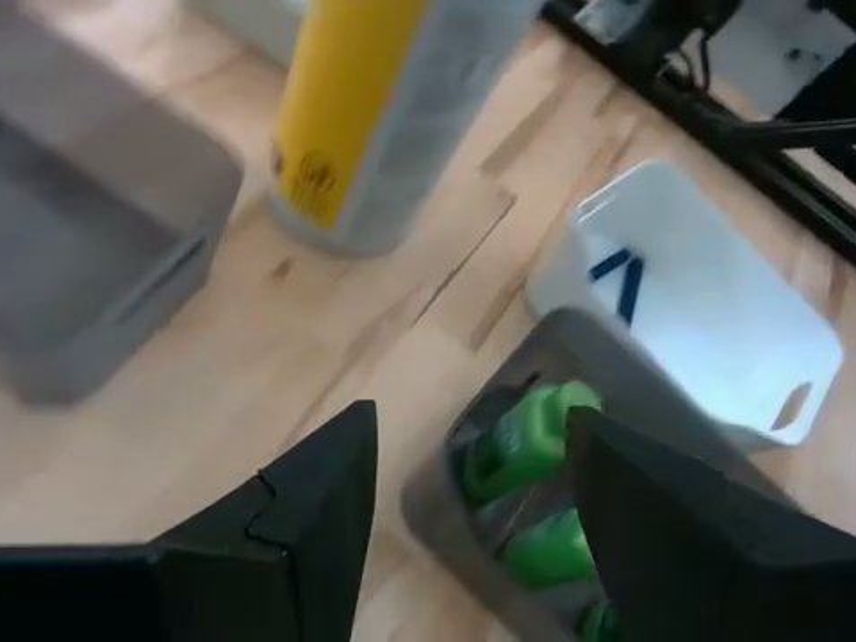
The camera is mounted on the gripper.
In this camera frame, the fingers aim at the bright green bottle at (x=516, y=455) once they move down.
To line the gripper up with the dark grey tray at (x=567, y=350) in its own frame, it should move 7.6 cm to the right and 7.4 cm down.
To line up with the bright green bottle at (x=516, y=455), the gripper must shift right.
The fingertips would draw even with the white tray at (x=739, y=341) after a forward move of 32.2 cm.
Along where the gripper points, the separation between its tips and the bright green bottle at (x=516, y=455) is 14.9 cm.
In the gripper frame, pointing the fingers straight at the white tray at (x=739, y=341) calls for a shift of 23.7 cm to the right and 10.8 cm down.
